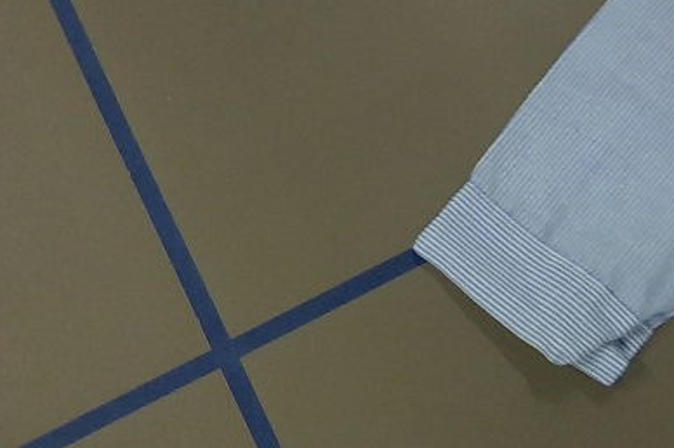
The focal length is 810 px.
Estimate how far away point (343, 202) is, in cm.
40.0
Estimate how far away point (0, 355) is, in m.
0.387
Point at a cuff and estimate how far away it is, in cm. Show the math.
Location: (549, 301)
Opposite edges: (438, 215), (627, 362)
Apparent size = sqrt((627 - 438)^2 + (362 - 215)^2) = 239 px
Real size: about 11.3 cm
Distance = focal length * real size / apparent size = 810 * 11.3 / 239 = 38.3 cm
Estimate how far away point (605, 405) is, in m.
0.381
